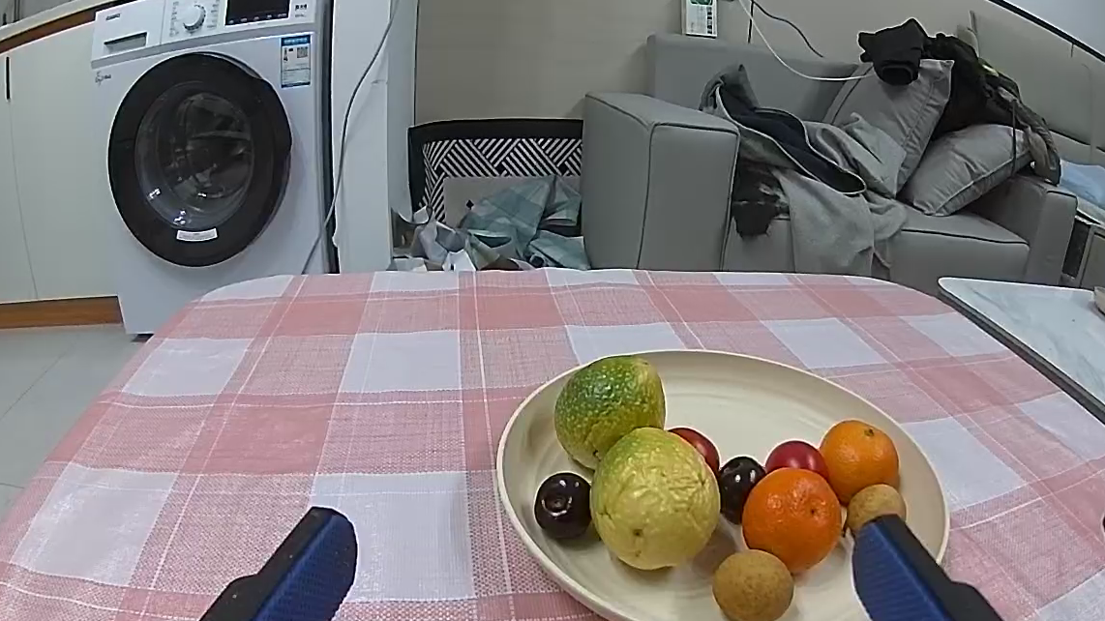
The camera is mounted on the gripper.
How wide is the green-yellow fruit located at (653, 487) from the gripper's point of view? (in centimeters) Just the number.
5

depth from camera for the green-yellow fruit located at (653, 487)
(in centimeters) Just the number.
20

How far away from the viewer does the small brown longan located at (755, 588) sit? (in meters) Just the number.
0.18

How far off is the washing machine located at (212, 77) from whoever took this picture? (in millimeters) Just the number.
952

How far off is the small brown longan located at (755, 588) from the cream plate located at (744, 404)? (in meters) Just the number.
0.15

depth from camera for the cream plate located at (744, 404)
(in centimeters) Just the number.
32

